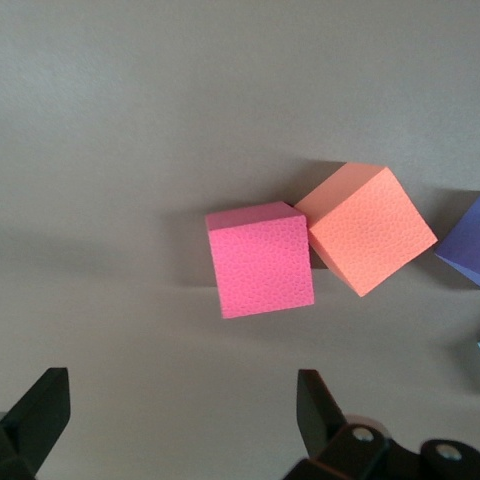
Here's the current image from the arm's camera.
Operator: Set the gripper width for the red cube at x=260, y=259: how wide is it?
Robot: 2.4 inches.
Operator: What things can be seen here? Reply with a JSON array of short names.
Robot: ["pink cube", "orange cube", "partly visible blue-purple block", "black gripper jaws", "grey surface"]
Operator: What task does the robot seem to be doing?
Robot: It seems to be getting ready to pick up or sort coloured blocks.
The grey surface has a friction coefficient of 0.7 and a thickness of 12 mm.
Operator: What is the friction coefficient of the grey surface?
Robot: The grey surface has a friction coefficient of 0.7.
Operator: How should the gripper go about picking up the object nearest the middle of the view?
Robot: Close the jaws gently on two opposite sides of the pink cube, keeping clear of the orange cube touching it.
